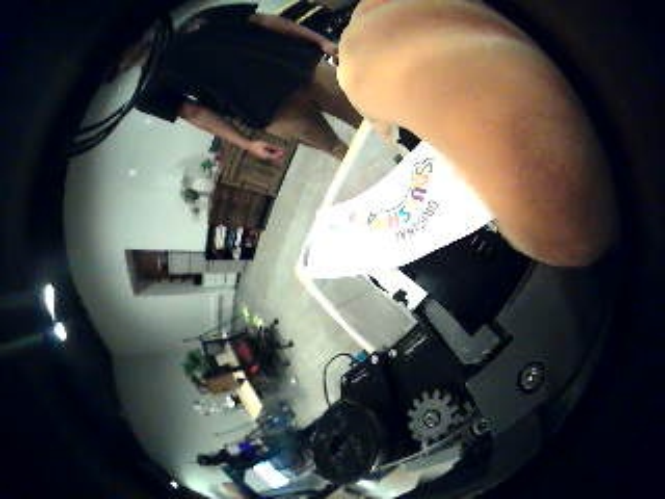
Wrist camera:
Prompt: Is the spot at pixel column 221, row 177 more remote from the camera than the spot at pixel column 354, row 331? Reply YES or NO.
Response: YES

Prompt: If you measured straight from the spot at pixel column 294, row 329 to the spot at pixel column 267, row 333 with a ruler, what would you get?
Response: 2.5 ft

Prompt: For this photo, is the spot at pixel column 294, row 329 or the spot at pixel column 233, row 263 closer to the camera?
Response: The spot at pixel column 294, row 329

